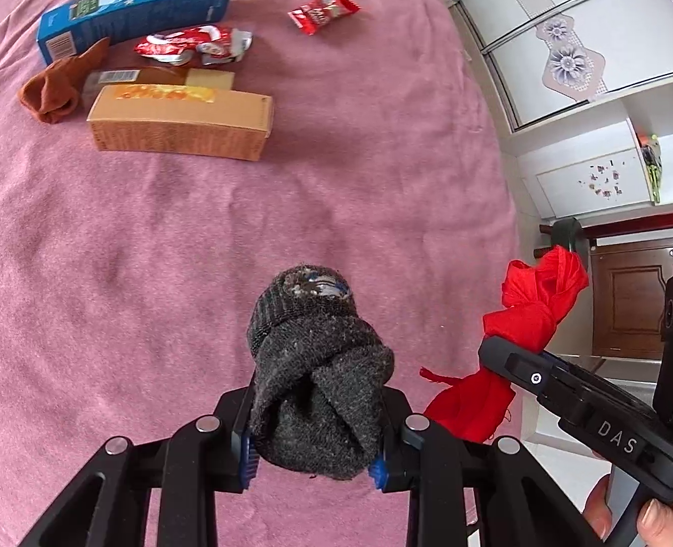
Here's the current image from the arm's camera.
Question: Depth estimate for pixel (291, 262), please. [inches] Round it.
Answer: The depth is 9 inches.

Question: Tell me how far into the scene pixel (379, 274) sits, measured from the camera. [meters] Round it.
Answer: The depth is 0.25 meters.

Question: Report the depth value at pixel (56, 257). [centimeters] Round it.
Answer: Depth: 14 centimeters.

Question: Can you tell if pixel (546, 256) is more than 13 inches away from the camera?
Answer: No

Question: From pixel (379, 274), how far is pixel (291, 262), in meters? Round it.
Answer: Roughly 0.08 meters.

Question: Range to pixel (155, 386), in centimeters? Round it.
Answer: That's 17 centimeters.

